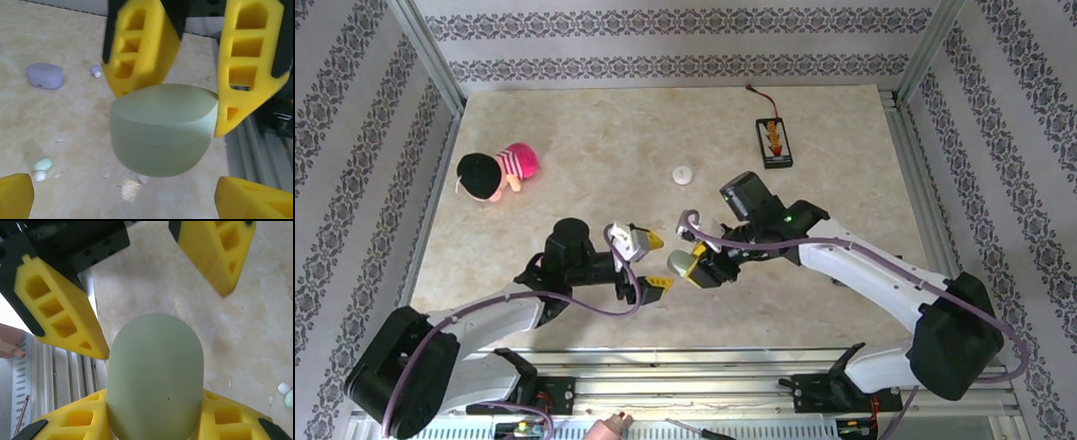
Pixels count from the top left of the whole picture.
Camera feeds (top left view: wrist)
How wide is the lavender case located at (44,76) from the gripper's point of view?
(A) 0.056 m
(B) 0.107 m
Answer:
(A) 0.056 m
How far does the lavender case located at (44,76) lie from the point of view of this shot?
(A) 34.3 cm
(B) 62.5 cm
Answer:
(A) 34.3 cm
